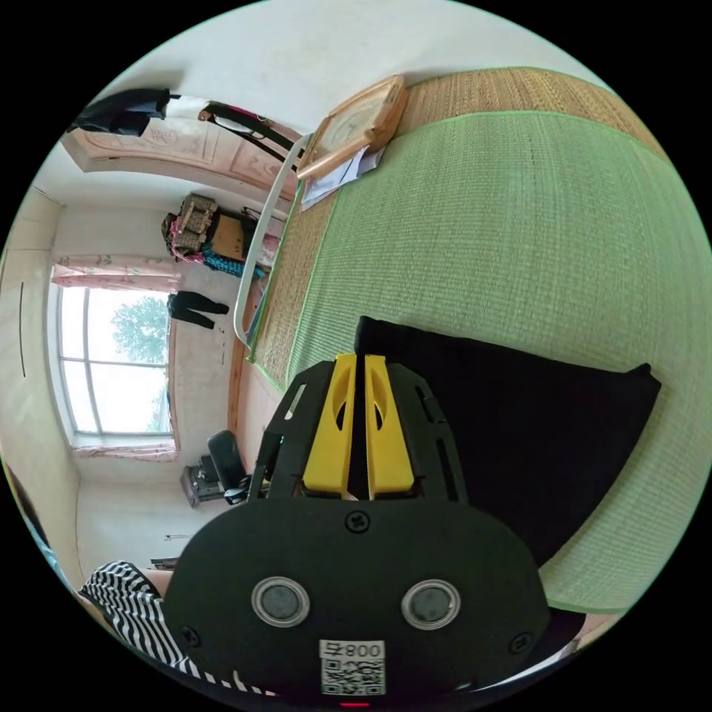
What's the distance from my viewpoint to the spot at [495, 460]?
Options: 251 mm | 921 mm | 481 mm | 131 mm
251 mm

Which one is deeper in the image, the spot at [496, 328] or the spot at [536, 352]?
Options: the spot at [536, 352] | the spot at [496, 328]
the spot at [496, 328]

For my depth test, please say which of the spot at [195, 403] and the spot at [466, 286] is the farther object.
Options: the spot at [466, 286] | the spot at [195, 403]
the spot at [195, 403]

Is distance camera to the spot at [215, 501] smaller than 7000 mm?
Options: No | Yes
Yes

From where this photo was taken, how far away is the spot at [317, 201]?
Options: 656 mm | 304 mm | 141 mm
656 mm

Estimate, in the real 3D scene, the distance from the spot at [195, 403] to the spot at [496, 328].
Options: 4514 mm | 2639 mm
4514 mm

